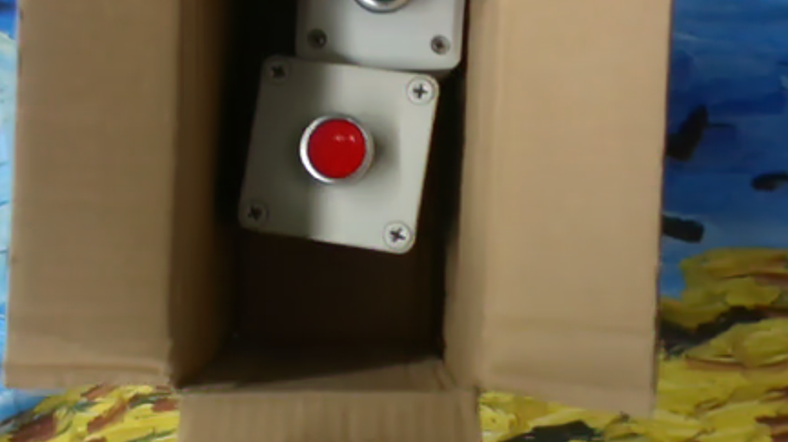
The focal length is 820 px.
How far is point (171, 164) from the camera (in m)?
0.280
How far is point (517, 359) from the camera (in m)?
0.272
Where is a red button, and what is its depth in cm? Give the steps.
Pixel: (335, 144)
Endpoints: (301, 152), (368, 145)
Span in the image = √((368 - 301)² + (152 - 145)²) = 67 px
Actual span ≈ 2.6 cm
Distance = focal length × actual span / span in the image = 820 × 2.6 / 67 = 31.8 cm
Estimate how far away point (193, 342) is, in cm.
31.2
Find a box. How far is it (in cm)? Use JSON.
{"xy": [324, 344], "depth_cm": 39.7}
